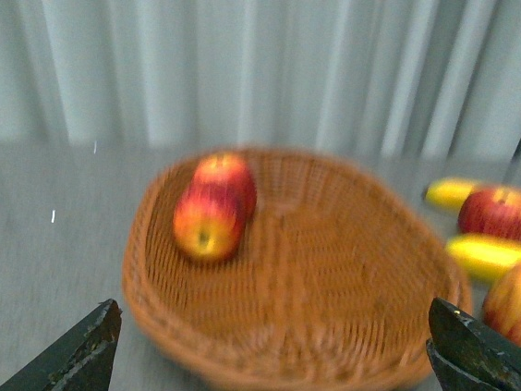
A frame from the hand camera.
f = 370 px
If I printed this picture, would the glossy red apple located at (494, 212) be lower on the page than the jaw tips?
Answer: no
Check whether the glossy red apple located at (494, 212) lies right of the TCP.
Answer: yes
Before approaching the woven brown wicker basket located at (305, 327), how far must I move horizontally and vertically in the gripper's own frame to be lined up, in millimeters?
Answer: right: 44 mm and down: 133 mm
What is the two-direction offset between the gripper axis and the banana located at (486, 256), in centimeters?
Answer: right: 22.0 cm and down: 11.9 cm
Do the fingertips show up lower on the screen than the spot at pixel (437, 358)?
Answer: no
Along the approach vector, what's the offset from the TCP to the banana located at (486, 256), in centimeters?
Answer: ~19.6 cm
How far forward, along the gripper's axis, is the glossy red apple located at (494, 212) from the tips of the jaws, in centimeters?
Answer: ~23.9 cm
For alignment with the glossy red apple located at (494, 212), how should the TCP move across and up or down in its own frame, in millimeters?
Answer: right: 246 mm and down: 96 mm
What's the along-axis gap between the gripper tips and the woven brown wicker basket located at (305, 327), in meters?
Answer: ~0.123 m
